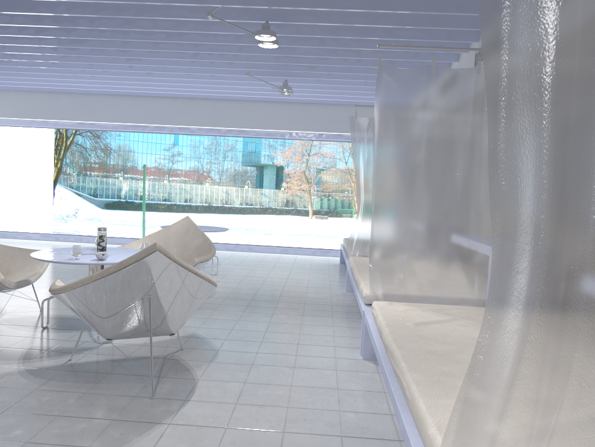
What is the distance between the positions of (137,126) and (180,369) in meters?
6.39

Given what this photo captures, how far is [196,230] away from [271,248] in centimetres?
379

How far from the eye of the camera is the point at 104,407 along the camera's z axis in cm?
238

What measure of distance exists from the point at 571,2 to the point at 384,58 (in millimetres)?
4548

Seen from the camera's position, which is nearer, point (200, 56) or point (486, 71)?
point (486, 71)

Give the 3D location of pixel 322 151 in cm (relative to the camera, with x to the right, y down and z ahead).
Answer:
(48, -139, 1000)

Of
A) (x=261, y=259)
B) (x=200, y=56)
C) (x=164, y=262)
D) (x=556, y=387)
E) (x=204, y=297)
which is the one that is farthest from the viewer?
(x=261, y=259)

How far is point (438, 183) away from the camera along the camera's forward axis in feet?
10.6

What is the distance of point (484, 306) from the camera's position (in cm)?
323

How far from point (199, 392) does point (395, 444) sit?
1018 mm

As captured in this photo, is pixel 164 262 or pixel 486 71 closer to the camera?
pixel 486 71

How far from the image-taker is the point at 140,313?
2.66 m

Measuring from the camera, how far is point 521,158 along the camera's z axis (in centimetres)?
107

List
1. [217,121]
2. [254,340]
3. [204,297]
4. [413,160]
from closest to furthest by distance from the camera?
[204,297] < [413,160] < [254,340] < [217,121]

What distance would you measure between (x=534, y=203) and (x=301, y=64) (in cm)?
538

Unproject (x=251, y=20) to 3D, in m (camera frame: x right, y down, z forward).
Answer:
(-0.39, -1.72, 4.35)

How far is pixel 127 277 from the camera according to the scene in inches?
98.7

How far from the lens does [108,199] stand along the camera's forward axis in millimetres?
10269

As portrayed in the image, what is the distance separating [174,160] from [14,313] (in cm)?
650

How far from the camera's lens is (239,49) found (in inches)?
213

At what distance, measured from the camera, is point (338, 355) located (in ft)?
10.9

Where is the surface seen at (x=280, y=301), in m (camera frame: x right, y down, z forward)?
(-0.16, 0.74, 4.85)

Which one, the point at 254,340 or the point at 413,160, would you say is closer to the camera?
the point at 413,160
